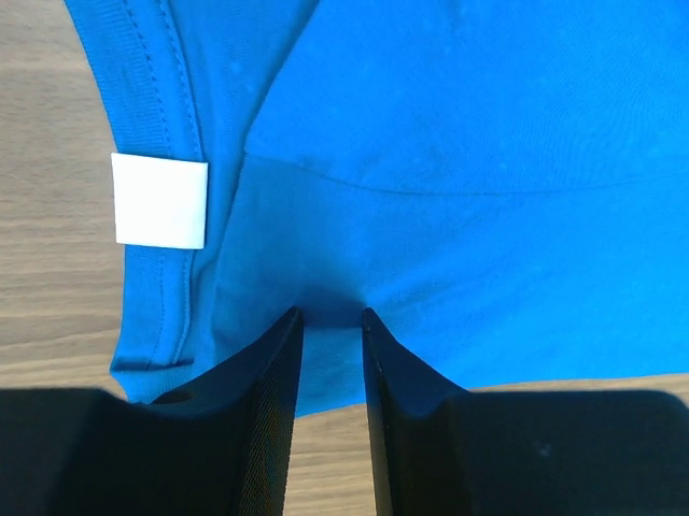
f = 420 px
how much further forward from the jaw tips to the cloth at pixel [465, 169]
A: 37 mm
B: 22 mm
B: 22 mm

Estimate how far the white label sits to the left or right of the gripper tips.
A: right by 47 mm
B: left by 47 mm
B: left by 47 mm

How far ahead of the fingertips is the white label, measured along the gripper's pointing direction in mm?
10 mm

